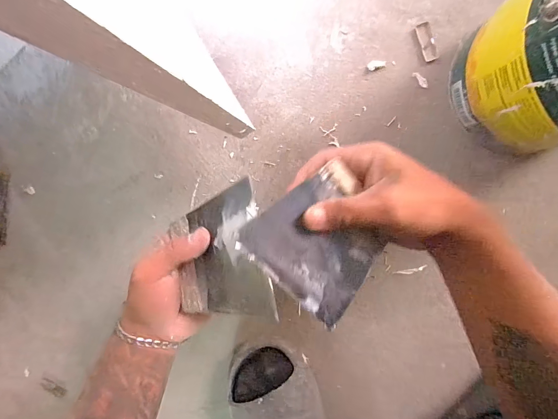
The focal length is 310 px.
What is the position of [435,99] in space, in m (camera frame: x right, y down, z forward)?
(0.187, -0.131, 0.375)

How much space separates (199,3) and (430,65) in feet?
0.96

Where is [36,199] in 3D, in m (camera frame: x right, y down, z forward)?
(-0.351, -0.014, 0.455)

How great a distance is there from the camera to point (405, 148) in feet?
1.25

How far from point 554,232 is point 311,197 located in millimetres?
335

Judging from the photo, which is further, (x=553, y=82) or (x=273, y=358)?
(x=273, y=358)

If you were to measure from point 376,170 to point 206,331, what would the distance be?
12.70 inches

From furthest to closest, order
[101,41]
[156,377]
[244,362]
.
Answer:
[244,362], [156,377], [101,41]

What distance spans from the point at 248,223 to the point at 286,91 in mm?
229

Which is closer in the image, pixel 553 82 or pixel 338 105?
pixel 553 82

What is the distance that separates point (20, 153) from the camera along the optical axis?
1.465ft

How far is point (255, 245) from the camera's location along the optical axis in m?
0.23

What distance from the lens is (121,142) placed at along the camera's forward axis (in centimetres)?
42.8

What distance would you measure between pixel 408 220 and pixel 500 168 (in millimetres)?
241

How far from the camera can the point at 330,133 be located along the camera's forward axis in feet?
1.29

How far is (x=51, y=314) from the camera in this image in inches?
18.06

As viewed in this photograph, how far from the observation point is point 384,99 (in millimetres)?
384

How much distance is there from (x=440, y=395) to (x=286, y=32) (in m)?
0.51

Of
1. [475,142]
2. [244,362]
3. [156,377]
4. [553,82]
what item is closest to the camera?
[553,82]

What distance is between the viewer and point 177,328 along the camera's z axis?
0.29 metres

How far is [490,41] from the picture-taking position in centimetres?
30.4

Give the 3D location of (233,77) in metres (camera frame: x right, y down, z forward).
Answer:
(-0.059, -0.169, 0.403)

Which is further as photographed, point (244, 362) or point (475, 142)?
point (244, 362)
